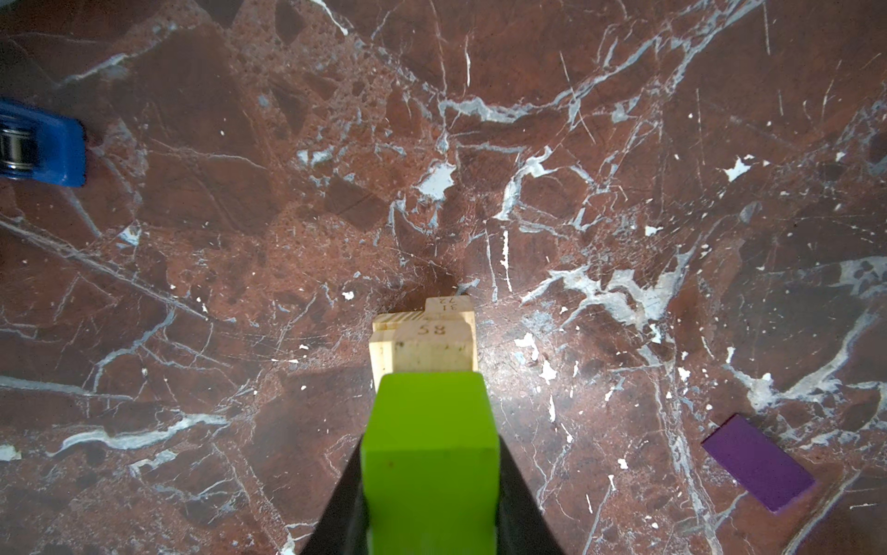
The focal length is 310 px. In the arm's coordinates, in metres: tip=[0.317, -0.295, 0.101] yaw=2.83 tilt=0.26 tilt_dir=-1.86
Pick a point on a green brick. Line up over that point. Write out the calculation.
Green brick: at (426, 456)
Going straight down, the gripper lands at: (439, 457)
Offset right in the image ≈ -0.003 m
Offset up in the image ≈ 0.020 m
Image right, in the arm's axes = (cos(yaw), sin(yaw)) = (cos(2.83), sin(2.83)) = (-0.952, 0.307)
Image up, in the arm's axes = (-sin(yaw), cos(yaw)) = (-0.307, -0.952)
Move = offset right * image right + offset up * image up = -0.003 * (-0.952, 0.307) + 0.020 * (-0.307, -0.952) = (-0.003, -0.020) m
Target = tip + move = (0.317, -0.295) + (-0.003, -0.020) = (0.314, -0.315) m
Distance to move = sqrt((-0.003)^2 + (-0.020)^2) = 0.02022 m
Already lined up (within 0.02 m)? 0.02022 >= 0.02, so no
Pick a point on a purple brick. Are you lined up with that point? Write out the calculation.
Purple brick: at (759, 468)
Going straight down, the gripper lands at: (439, 457)
Offset right in the image ≈ 0.188 m
Offset up in the image ≈ -0.073 m
Image right, in the arm's axes = (cos(yaw), sin(yaw)) = (cos(2.83), sin(2.83)) = (-0.952, 0.307)
Image up, in the arm's axes = (-sin(yaw), cos(yaw)) = (-0.307, -0.952)
Move = offset right * image right + offset up * image up = 0.188 * (-0.952, 0.307) + (-0.073) * (-0.307, -0.952) = (-0.157, 0.127) m
Target = tip + move = (0.317, -0.295) + (-0.157, 0.127) = (0.160, -0.168) m
Distance to move = sqrt((-0.157)^2 + 0.127^2) = 0.202 m
Lined up (within 0.02 m)? 0.202 >= 0.02, so no
